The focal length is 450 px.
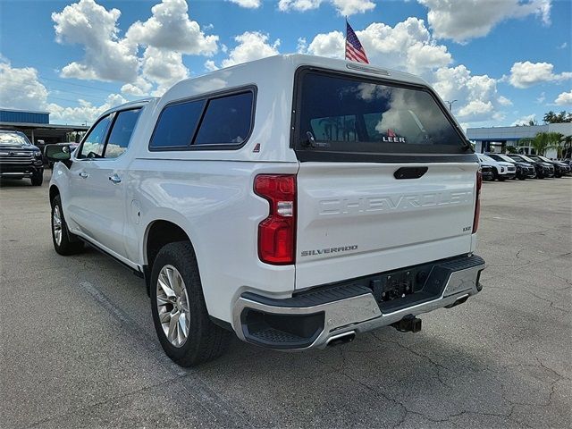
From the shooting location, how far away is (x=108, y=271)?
215 inches

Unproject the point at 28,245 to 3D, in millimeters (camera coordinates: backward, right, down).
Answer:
(-6879, -3940, 471)

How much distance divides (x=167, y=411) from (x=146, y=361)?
669mm

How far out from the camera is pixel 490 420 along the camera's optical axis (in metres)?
2.66

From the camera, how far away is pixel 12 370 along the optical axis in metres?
3.10

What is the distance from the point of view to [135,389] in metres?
2.89

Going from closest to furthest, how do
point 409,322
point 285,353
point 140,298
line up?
point 409,322 < point 285,353 < point 140,298

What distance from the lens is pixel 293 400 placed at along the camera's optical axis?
2.80m

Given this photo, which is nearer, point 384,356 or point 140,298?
point 384,356

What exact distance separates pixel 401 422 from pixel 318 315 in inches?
33.5

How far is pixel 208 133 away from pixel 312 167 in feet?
3.33

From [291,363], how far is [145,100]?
105 inches

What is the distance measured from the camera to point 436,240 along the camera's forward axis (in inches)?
127

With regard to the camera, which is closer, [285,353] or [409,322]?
[409,322]

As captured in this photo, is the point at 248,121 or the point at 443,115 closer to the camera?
the point at 248,121

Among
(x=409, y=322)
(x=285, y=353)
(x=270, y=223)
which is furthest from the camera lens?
(x=285, y=353)

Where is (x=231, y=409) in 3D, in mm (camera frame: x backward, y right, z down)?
(-2686, -323, 1165)

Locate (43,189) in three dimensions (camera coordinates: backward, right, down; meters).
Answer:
(-15.92, -8.58, -0.90)

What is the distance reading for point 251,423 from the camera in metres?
2.57

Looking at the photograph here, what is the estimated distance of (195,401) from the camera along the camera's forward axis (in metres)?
2.76

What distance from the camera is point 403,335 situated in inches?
150

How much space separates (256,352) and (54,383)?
1369 millimetres

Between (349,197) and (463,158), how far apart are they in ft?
4.19
